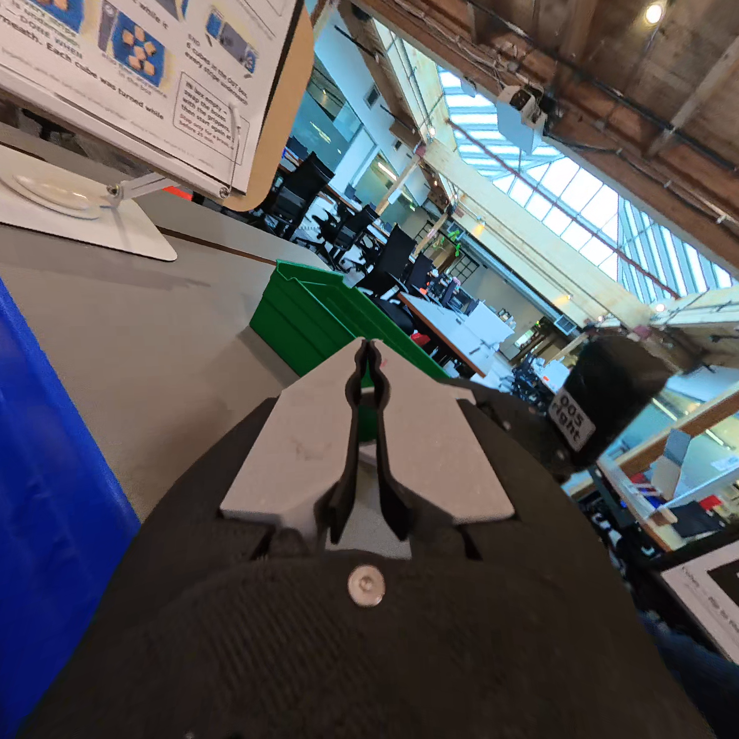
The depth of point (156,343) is 301 millimetres.
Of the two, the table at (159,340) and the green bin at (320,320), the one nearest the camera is the table.
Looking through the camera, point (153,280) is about 369 millimetres away.
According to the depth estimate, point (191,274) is 436 millimetres from the camera.
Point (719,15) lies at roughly 2201 millimetres from the camera.
